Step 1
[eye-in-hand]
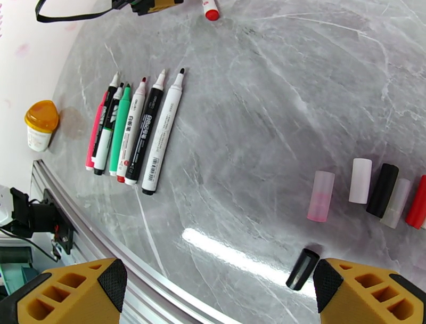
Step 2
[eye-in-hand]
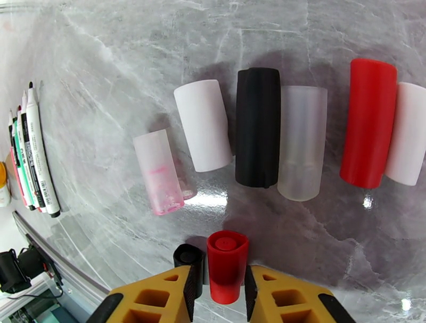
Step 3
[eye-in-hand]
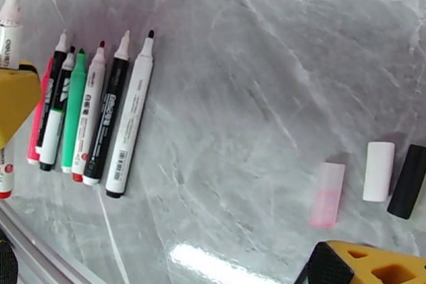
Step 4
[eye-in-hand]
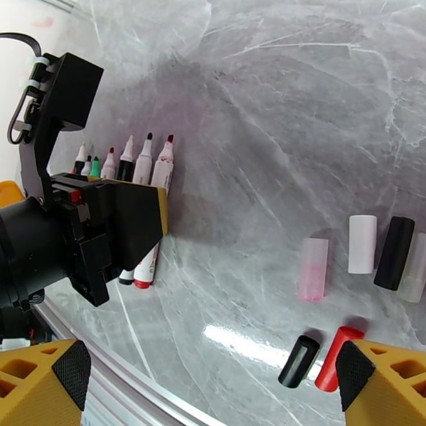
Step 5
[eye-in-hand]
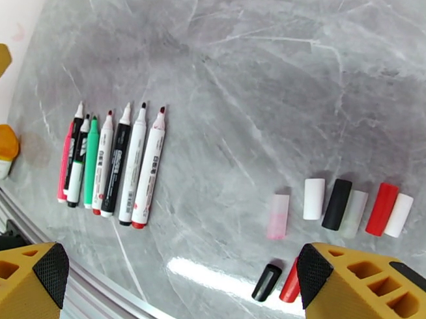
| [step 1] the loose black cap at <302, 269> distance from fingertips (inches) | 3.4 |
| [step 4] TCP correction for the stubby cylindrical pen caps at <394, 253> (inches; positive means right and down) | 3.6, -0.3 |
